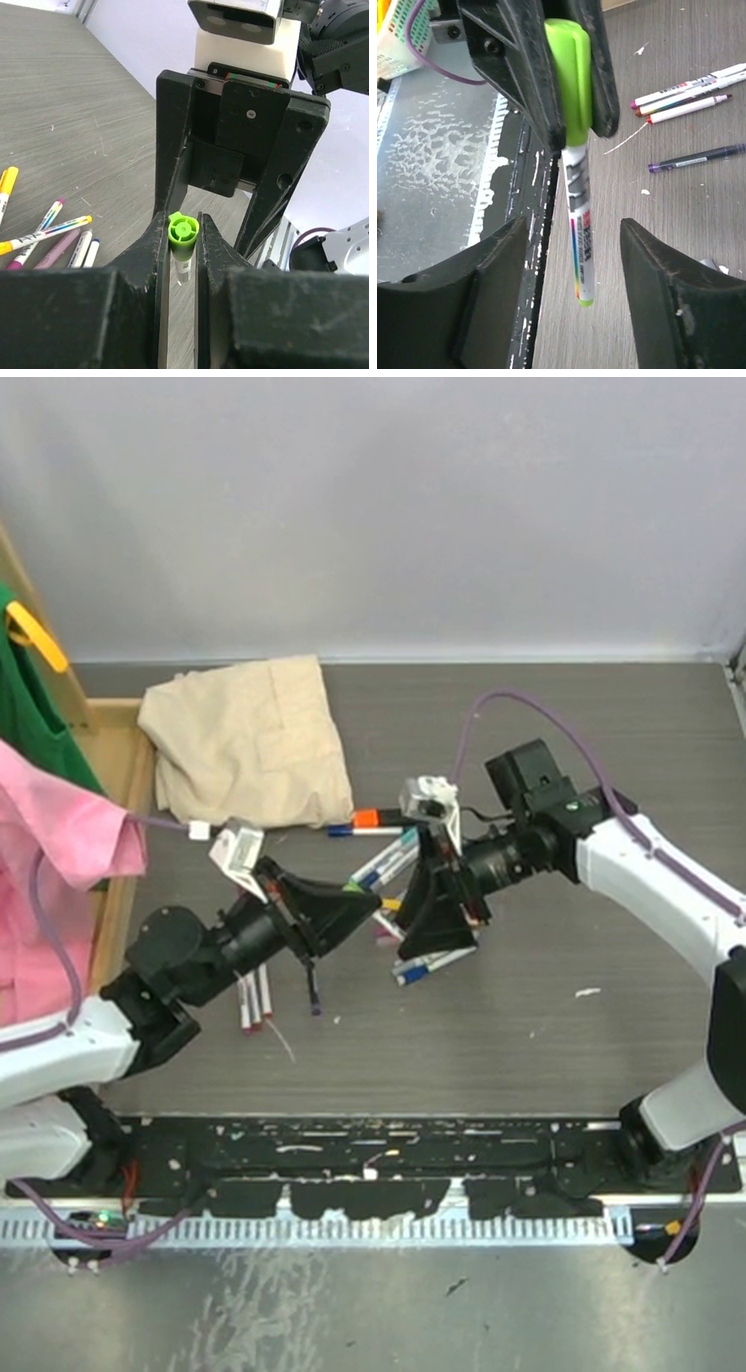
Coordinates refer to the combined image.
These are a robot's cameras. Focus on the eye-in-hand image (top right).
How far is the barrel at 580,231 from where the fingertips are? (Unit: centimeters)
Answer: ~2.5 centimeters
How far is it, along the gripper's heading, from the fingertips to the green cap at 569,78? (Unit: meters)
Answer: ~0.007 meters
